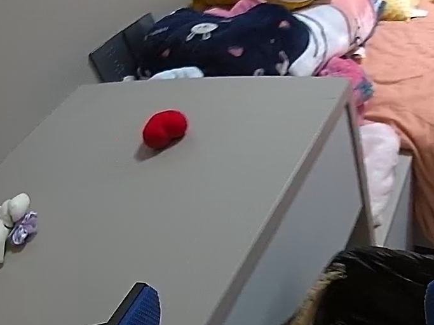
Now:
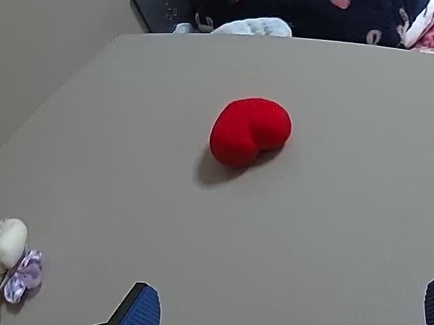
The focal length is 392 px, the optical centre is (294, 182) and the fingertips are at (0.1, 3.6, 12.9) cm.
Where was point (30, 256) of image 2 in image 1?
[31, 213]
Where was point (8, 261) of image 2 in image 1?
[16, 214]
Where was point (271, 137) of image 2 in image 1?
[176, 129]
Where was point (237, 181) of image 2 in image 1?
[158, 156]
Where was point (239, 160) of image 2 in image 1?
[158, 144]
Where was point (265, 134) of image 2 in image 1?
[172, 127]
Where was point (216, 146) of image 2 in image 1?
[145, 137]
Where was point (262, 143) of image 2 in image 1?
[171, 133]
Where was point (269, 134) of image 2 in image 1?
[174, 128]
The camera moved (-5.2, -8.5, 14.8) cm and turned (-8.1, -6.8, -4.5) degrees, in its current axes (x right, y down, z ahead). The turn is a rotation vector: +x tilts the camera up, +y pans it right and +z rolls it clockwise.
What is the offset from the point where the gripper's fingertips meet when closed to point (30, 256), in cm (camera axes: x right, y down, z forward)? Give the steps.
Same point in image 1: (31, 213)
Lens distortion: too large to triangulate
Depth by eye ≈ 20.9 cm
Right of the camera ≈ -17.1 cm
Down from the camera ≈ 4.9 cm
Offset = (right, down, depth) − fingertips = (-17.1, 4.9, 20.9) − (0.1, 3.6, 12.9) = (-17.2, 1.3, 8.0) cm
Would the fingertips close on that exact spot? no
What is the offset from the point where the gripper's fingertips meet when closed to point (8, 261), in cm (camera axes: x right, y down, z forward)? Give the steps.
Same point in image 1: (16, 214)
Lens distortion: too large to triangulate
Depth by eye ≈ 19.3 cm
Right of the camera ≈ -17.9 cm
Down from the camera ≈ 5.0 cm
Offset = (right, down, depth) − fingertips = (-17.9, 5.0, 19.3) − (0.1, 3.6, 12.9) = (-18.0, 1.4, 6.4) cm
Would the fingertips close on that exact spot? no
